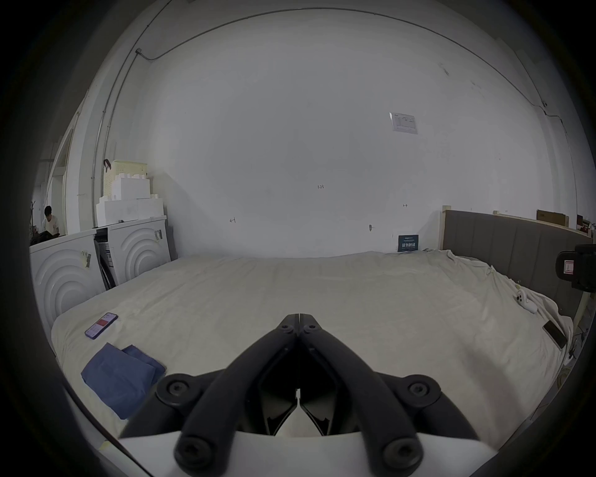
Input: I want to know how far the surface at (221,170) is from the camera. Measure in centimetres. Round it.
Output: Its depth is about 116 cm.
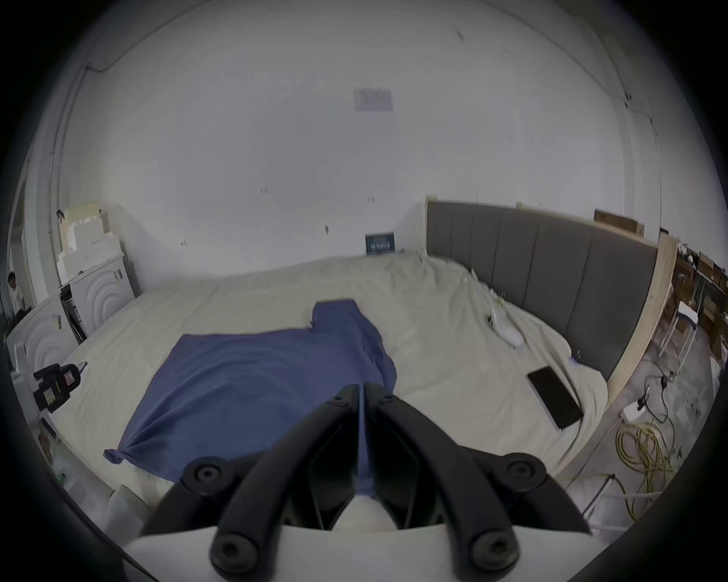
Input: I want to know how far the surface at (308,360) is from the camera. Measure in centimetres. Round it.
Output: Its depth is about 45 cm.
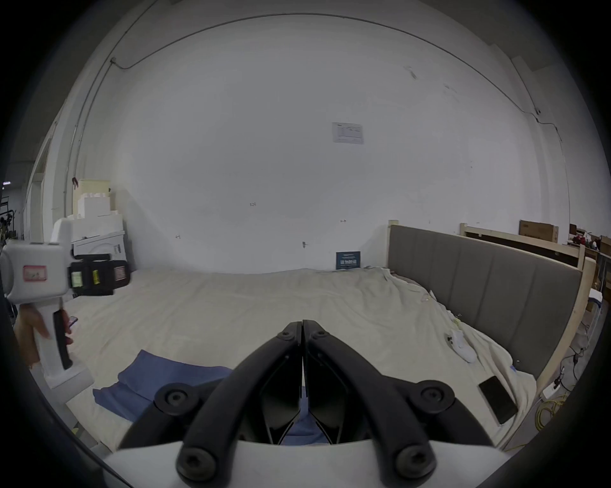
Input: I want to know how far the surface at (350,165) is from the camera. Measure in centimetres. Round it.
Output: Its depth is about 114 cm.
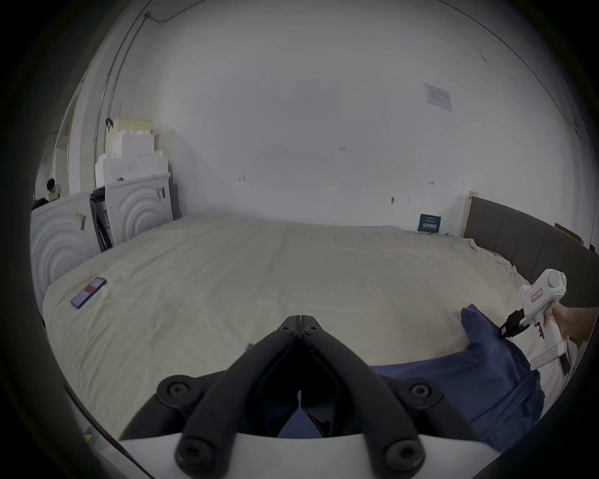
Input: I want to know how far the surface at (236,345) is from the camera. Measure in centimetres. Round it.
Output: Its depth is about 27 cm.
